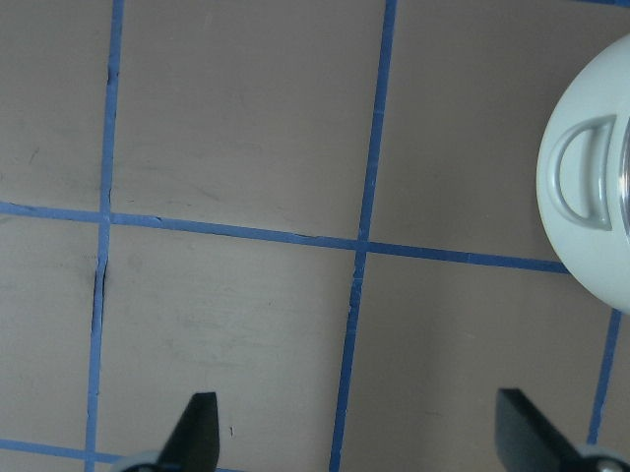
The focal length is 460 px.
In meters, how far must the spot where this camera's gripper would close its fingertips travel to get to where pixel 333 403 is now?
0.292

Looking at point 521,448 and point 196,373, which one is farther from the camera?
point 196,373

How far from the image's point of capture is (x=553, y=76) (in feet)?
1.302

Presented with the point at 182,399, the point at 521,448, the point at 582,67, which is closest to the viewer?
the point at 521,448

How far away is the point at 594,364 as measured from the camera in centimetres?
42.2

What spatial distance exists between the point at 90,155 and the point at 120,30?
11.5 centimetres

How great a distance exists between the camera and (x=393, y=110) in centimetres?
40.4

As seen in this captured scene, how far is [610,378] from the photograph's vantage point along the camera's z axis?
42.3 cm

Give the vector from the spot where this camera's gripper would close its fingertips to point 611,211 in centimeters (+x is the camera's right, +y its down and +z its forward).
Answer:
(17.1, -7.3, 12.3)

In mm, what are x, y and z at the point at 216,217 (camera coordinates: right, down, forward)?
(-95, -16, 419)

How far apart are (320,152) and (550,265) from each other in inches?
9.15

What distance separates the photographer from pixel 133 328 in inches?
17.01

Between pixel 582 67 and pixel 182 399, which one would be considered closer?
pixel 582 67

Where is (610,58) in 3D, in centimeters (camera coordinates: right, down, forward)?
(20.1, -12.2, 31.2)

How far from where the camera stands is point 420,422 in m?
0.433

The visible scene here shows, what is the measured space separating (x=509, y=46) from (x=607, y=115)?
14.2 cm

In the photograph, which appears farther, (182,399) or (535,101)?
(182,399)

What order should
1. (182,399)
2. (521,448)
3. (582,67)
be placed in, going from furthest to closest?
(182,399) → (582,67) → (521,448)

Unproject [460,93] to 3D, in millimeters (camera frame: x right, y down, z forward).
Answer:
(124, -125, 401)

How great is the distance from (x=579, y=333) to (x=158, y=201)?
0.406 meters

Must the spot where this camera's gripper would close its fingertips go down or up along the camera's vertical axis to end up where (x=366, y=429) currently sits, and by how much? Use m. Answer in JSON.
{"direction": "down", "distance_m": 0.127}

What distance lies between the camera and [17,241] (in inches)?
16.80

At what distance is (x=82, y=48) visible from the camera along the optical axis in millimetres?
407

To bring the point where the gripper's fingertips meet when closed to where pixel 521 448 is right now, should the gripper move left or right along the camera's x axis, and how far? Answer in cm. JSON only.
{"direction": "right", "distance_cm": 4.5}

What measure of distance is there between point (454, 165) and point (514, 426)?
30.6 centimetres

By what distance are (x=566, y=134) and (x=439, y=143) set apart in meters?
0.131

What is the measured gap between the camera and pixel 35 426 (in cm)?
44.6
